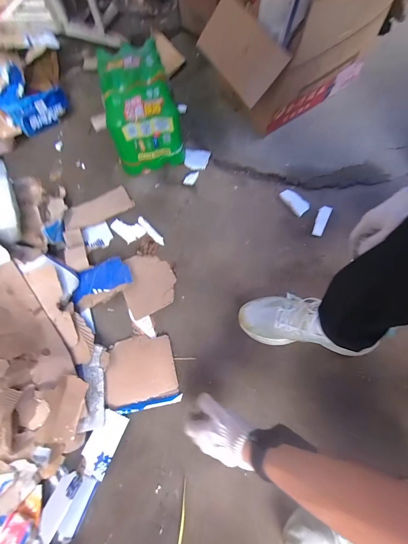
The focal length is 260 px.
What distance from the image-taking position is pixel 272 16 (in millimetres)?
641

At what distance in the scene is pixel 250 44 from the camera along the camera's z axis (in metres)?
0.69

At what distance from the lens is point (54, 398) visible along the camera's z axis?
50.9cm

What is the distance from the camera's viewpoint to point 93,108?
100.7cm

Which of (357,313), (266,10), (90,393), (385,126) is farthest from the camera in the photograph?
(385,126)

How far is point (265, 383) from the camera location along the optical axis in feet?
1.91

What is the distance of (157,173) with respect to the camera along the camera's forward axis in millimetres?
837

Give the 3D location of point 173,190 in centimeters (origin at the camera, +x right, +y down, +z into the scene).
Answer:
(-9.6, -25.2, 81.4)

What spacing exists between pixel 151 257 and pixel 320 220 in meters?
0.47

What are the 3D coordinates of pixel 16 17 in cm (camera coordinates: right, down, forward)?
(-74.9, -101.8, 105.6)

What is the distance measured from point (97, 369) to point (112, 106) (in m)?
0.64

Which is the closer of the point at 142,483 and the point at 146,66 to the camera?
the point at 142,483

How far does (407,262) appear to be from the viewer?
1.313 feet

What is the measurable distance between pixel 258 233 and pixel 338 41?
511 millimetres

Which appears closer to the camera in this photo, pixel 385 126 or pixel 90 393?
pixel 90 393

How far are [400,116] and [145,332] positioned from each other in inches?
43.30

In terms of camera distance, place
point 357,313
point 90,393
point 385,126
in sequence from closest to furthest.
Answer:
point 357,313 < point 90,393 < point 385,126

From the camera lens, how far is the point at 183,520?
1.569 ft

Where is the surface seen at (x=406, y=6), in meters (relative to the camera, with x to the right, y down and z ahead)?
(0.576, -0.754, 0.750)

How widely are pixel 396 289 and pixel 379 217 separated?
12.0cm

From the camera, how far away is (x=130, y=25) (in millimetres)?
1161

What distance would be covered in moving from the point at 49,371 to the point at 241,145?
78.3 centimetres

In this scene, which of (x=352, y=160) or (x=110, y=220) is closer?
(x=110, y=220)
